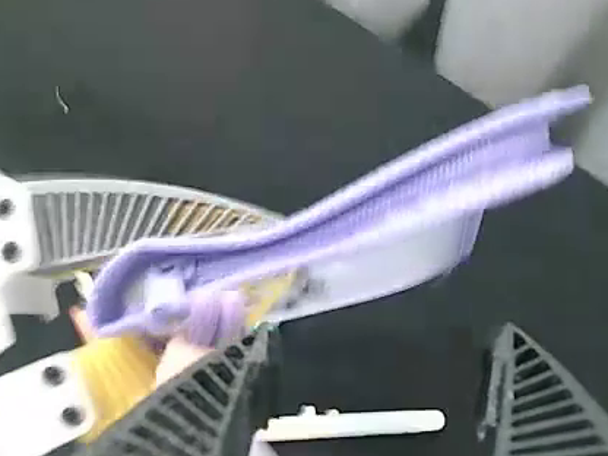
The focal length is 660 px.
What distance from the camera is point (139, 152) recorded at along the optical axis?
47.0 centimetres

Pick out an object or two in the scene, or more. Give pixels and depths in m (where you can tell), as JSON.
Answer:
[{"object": "white pen", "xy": [354, 424], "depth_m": 0.372}, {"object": "pouch", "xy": [405, 195]}]

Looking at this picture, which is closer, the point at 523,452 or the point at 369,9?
the point at 523,452

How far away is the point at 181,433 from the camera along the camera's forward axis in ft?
0.329

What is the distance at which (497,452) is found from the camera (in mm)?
95

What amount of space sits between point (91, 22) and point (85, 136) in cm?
12.8

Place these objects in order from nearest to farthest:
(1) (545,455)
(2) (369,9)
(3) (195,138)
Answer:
(1) (545,455) → (3) (195,138) → (2) (369,9)

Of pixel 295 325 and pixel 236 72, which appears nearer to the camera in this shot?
pixel 295 325

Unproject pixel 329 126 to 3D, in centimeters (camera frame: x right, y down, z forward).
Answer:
(2.0, -7.9, 51.0)

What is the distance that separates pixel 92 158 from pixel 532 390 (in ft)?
1.330

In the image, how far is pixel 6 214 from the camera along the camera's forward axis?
16.1cm

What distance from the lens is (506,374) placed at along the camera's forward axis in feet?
0.372

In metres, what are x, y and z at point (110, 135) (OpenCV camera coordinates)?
(-0.138, -0.066, 0.476)

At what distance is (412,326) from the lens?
1.365ft

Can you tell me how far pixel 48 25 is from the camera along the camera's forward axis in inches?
21.19

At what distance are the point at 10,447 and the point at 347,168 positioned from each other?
362mm

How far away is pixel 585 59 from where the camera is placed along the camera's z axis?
26.03 inches

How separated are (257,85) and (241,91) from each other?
0.051ft
